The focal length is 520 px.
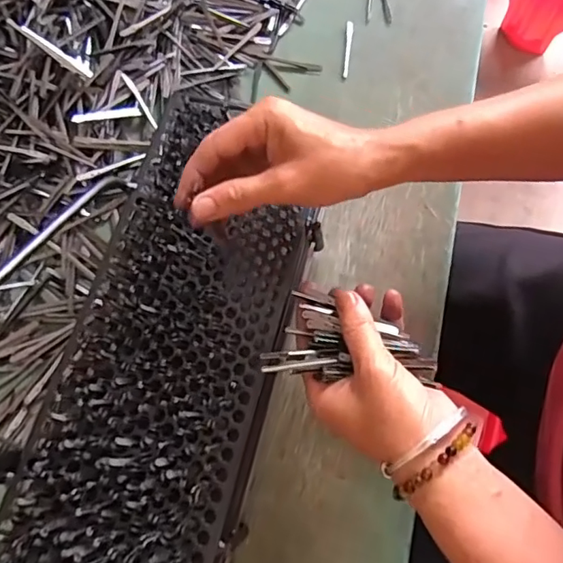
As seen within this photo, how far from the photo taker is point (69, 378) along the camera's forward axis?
382mm

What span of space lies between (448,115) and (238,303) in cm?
19.8

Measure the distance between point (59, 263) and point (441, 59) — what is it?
1.355 ft

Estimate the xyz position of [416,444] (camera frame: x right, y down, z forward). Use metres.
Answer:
(0.075, 0.085, 0.294)

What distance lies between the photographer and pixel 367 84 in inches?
19.51

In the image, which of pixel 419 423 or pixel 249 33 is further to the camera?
pixel 249 33

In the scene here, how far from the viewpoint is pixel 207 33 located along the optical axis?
51.2 cm

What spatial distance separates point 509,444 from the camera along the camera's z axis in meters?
0.472

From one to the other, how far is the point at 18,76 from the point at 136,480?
0.362 meters

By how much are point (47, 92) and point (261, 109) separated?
268 millimetres

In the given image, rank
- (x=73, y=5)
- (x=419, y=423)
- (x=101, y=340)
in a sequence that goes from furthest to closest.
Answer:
(x=73, y=5) → (x=101, y=340) → (x=419, y=423)

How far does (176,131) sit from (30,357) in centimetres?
22.0

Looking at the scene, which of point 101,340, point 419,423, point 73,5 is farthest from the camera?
point 73,5

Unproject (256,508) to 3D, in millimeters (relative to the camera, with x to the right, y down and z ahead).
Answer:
(-15, 161, 419)

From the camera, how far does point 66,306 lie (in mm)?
471

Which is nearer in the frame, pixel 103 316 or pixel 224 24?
pixel 103 316

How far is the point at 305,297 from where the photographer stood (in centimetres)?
36.4

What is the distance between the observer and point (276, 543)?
41.0 cm

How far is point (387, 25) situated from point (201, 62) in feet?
0.655

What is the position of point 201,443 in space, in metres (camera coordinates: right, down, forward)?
(-0.049, 0.100, 0.367)

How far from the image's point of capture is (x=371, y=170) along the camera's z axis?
0.314 meters

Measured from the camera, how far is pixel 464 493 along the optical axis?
0.292 m

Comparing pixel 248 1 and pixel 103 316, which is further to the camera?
pixel 248 1
